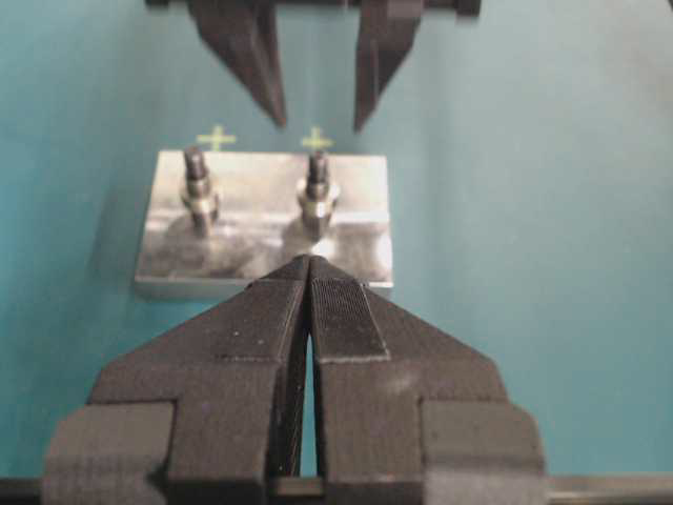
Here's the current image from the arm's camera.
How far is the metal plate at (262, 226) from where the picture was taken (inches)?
15.7 inches

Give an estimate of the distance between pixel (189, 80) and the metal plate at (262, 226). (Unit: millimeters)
173 millimeters

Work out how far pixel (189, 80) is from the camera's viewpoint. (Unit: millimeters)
510 millimeters

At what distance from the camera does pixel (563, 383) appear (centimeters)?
37.7 centimeters

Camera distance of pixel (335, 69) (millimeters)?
521 millimeters

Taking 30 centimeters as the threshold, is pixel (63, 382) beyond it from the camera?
yes

